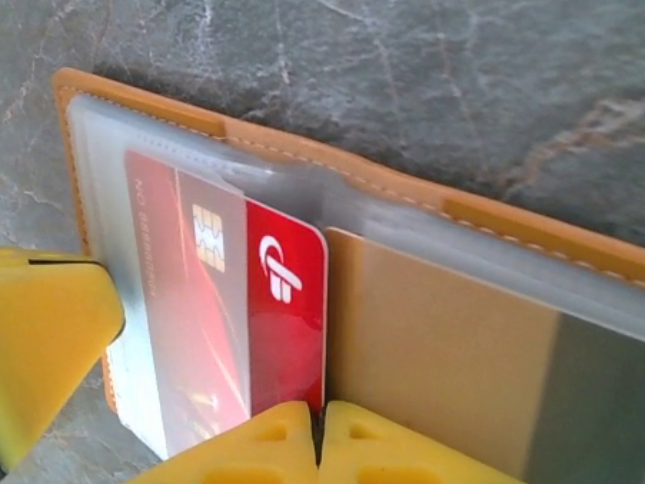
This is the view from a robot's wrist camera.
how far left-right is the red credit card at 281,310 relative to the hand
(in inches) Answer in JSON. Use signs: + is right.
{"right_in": -0.3}
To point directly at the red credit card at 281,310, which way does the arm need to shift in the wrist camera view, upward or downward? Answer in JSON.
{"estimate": "up"}
